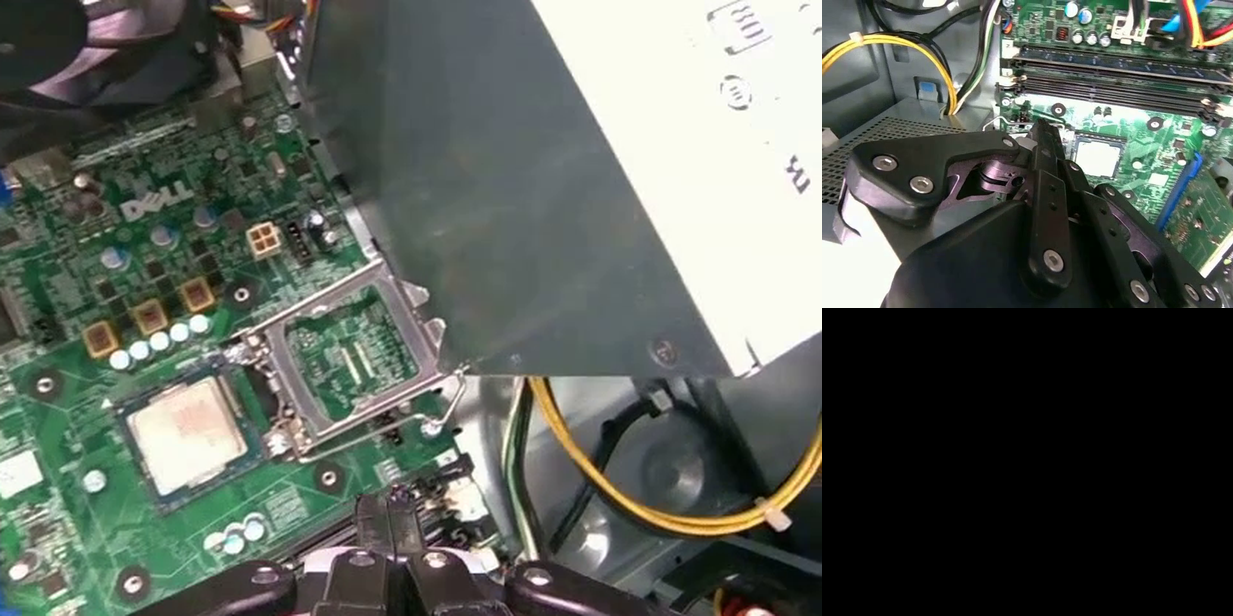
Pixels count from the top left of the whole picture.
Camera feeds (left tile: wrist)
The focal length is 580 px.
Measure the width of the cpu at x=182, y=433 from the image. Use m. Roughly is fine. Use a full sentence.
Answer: From the image, the width of the cpu at x=182, y=433 is estimated at 0.03 m.
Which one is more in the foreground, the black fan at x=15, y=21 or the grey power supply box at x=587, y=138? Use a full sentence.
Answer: Between the black fan at x=15, y=21 and the grey power supply box at x=587, y=138, the one that comes first in depth is the grey power supply box.
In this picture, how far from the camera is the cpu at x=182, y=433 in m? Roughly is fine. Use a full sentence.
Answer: The camera sees the cpu at x=182, y=433 at a depth of 0.20 m.
